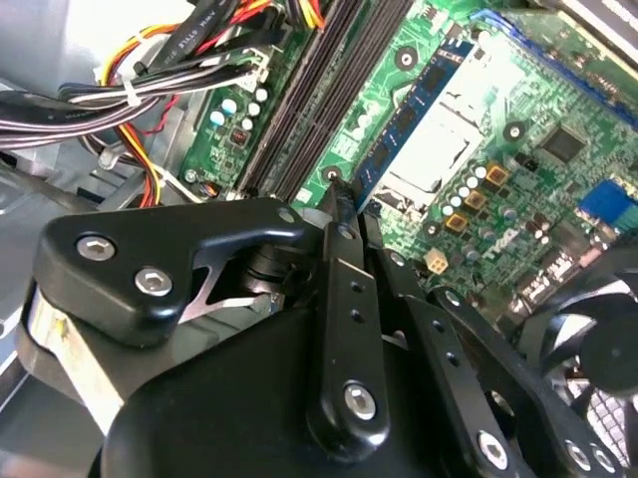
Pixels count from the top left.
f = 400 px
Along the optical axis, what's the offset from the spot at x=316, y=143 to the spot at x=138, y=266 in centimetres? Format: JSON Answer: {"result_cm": -15.1}
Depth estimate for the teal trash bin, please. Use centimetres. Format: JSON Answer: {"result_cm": null}
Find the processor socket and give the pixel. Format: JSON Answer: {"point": [429, 164]}
